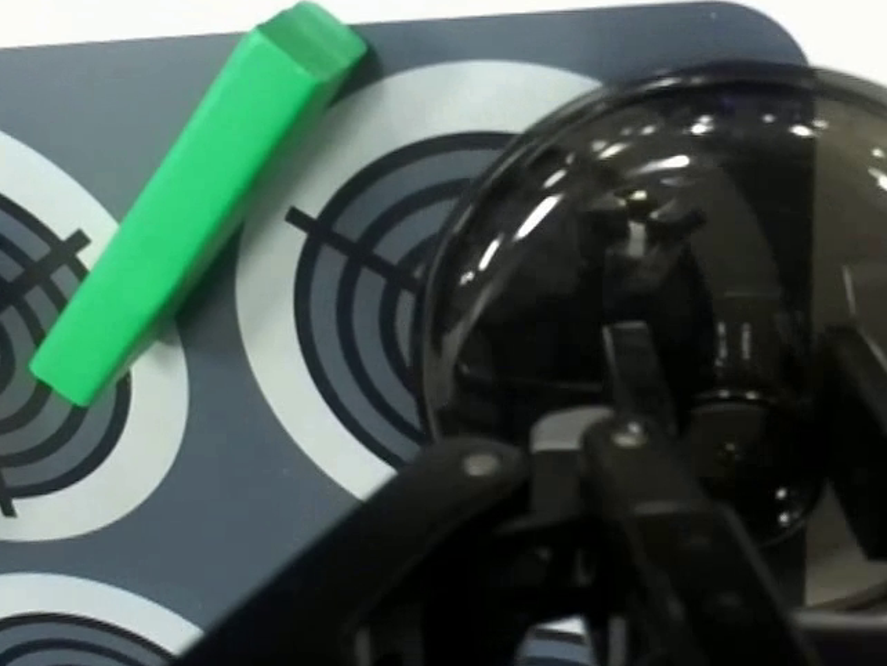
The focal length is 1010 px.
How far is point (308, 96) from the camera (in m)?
0.171
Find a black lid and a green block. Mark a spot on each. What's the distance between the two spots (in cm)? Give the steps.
Black lid: at (745, 202), depth ≈ 17.5 cm
Green block: at (297, 54), depth ≈ 17.1 cm
Difference across the image ≈ 8.0 cm
Depth difference = 17.5 − 17.1 = 0.4 cm
Distance = √(difference across the image² + depth difference²) = √(8.0² + 0.4²) = 8.0 cm
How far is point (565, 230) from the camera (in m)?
0.180
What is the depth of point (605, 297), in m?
0.182
